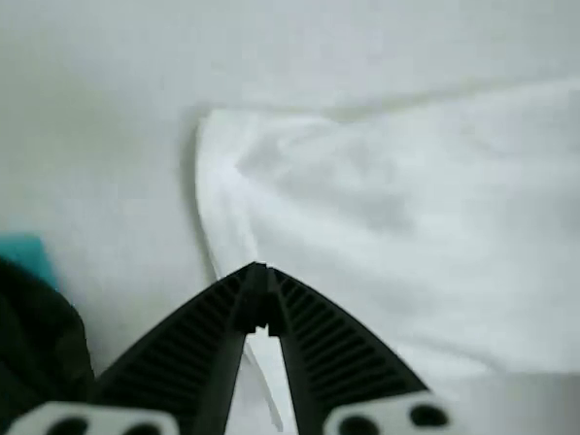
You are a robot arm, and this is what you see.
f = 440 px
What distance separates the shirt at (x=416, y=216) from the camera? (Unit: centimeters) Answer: Estimated at 19.0 cm.
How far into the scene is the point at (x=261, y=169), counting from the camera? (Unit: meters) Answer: I'd say 0.185 m.
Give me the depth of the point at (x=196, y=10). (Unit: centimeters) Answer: Around 16.7 cm.
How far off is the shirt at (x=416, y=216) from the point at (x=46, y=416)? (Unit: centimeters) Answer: It's about 15.5 cm.
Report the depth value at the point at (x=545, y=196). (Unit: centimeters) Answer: The depth is 18.7 cm.
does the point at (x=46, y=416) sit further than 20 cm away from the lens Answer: no
